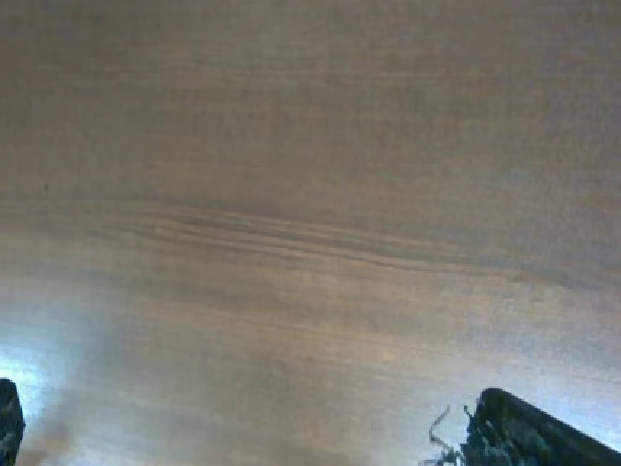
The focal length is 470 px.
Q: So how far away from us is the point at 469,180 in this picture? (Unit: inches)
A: 17.4
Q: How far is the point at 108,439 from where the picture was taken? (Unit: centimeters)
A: 47.6
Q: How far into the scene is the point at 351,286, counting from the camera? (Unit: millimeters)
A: 450
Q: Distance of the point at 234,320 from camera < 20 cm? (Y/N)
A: N.
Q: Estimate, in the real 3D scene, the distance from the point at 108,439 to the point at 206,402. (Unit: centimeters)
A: 12.2
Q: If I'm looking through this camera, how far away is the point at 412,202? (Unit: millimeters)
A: 447
